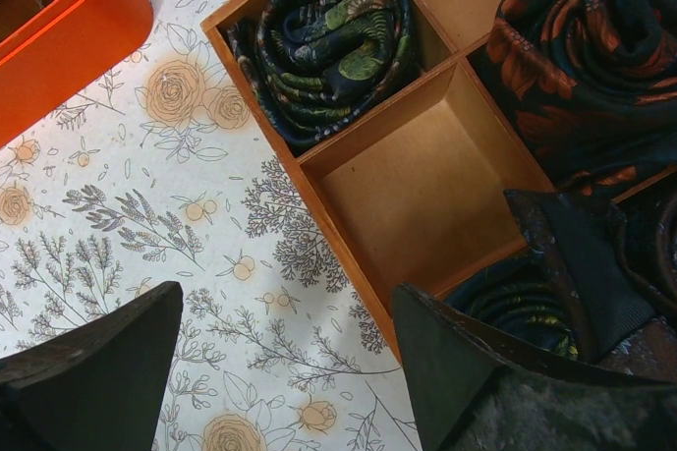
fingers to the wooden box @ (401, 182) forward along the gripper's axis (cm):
9.0
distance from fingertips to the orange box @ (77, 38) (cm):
20.7
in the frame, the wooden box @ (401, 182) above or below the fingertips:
above
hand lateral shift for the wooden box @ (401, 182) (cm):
right by 6.2
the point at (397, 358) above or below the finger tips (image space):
below
